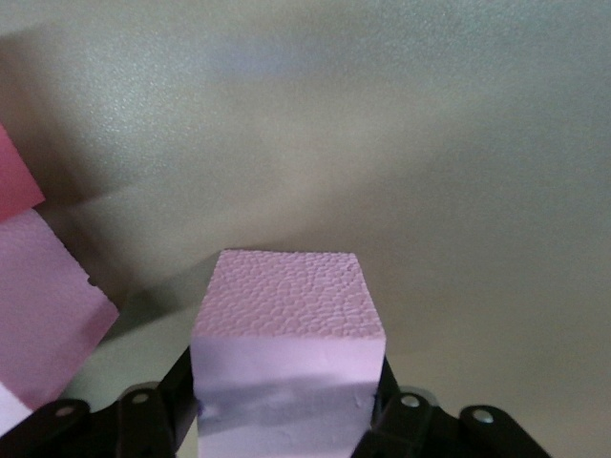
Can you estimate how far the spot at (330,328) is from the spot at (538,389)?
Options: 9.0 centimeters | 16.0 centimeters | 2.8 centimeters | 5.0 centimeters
16.0 centimeters
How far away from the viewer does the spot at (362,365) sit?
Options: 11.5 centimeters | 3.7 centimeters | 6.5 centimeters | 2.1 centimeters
11.5 centimeters
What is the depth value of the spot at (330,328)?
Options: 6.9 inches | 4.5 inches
4.5 inches
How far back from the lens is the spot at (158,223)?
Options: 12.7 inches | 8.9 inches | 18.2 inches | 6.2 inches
6.2 inches
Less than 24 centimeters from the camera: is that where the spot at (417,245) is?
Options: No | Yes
Yes
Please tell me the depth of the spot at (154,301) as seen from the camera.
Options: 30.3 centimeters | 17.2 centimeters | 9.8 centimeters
17.2 centimeters
